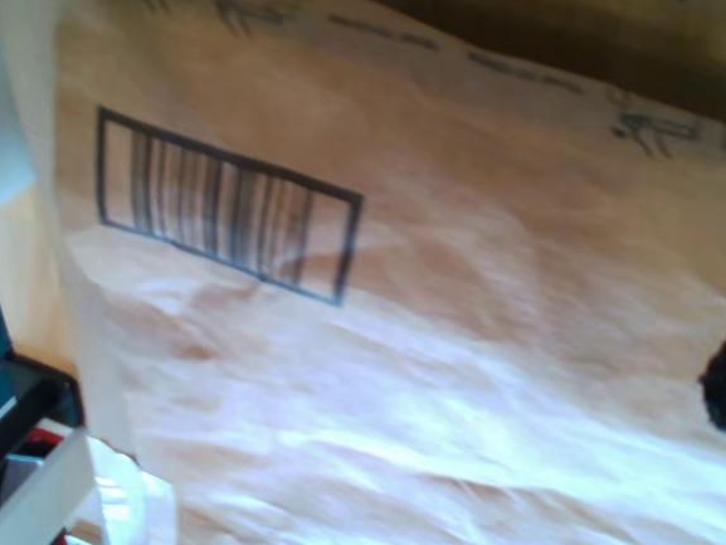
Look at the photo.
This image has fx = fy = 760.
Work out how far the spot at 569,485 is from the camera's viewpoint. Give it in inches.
About 10.0 in

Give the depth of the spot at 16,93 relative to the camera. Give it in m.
About 0.256 m

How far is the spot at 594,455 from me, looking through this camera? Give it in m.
About 0.236 m

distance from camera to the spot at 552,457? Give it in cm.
About 24.6 cm

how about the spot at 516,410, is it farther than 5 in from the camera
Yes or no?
Yes

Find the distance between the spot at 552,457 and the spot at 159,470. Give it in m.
About 0.198 m

